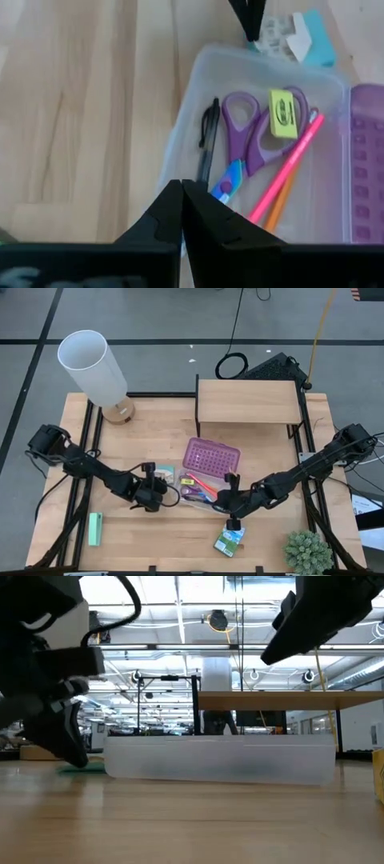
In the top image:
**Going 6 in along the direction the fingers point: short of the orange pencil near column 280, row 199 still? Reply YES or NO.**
NO

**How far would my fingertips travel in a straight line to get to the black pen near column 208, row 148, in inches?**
4.8 in

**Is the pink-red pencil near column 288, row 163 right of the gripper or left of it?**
right

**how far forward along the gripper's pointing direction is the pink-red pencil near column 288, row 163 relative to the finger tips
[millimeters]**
97 mm

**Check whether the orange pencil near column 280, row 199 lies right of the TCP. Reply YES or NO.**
YES

